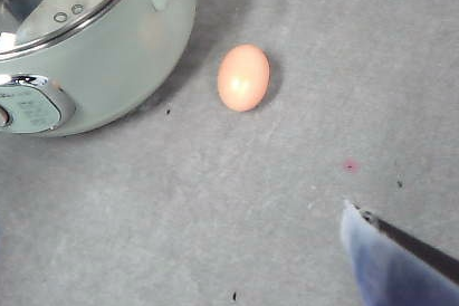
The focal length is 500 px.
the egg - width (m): 0.043
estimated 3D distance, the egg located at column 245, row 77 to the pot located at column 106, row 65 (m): 0.113
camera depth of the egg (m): 0.404
